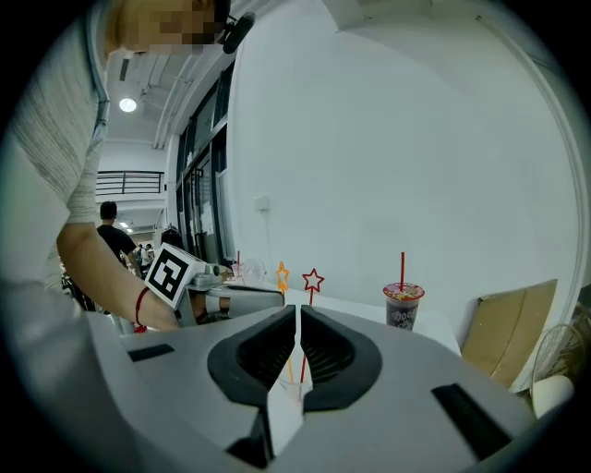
### Camera distance of the red straw at pixel [403, 269] (cm)?
26.4

### Camera distance of the spot at pixel [237, 130] (cm)?
96.2

### Camera distance of the spot at pixel [186, 215] (cm)?
272.4

### Camera distance of the spot at pixel [314, 155] (cm)?
63.0

### Camera distance of the spot at pixel [192, 172] (cm)?
231.6

### Camera distance of the spot at pixel [259, 272] (cm)?
67.1

### Does the spot at pixel [300, 238] appear closer to the camera than the spot at pixel [335, 207] in this picture?
no

